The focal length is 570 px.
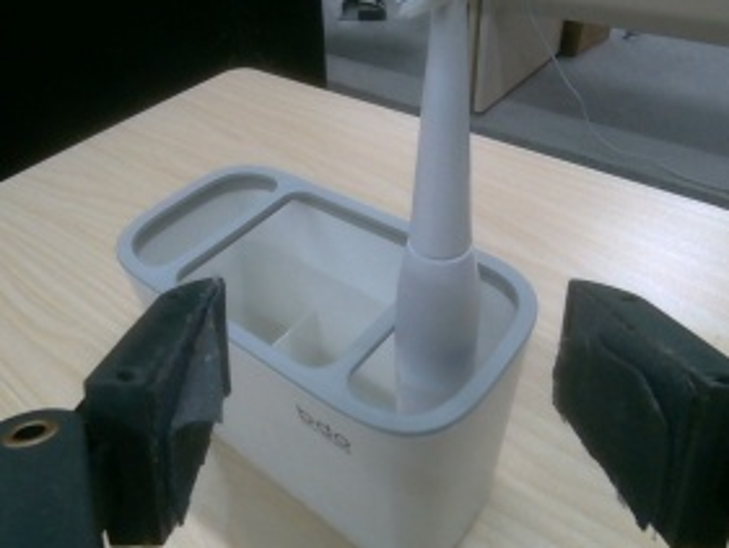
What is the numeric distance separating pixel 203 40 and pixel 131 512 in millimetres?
1262

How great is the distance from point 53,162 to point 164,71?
715 mm

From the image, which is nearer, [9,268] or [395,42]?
[9,268]

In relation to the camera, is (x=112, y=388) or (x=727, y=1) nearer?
(x=112, y=388)

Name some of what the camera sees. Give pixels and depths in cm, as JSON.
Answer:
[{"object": "toothbrush", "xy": [439, 211], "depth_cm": 13.0}]

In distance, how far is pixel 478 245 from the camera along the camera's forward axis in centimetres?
37.1

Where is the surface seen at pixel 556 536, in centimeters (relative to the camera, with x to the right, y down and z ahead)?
(7.9, 10.9, 23.5)

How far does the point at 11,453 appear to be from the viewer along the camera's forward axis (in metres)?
0.059

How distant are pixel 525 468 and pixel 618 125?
1.766 metres

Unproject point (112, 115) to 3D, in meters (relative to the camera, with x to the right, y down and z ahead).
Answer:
(-0.471, -0.296, 1.034)

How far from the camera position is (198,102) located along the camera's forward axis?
54.6 centimetres

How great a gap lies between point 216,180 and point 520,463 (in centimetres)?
18.5

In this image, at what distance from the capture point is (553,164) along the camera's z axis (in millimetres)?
437

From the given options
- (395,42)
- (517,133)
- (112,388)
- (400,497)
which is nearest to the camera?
(112,388)

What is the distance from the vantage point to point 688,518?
73mm

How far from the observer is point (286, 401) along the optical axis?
0.563ft

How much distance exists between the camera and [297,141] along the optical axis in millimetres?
481

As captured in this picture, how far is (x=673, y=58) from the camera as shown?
2.084m
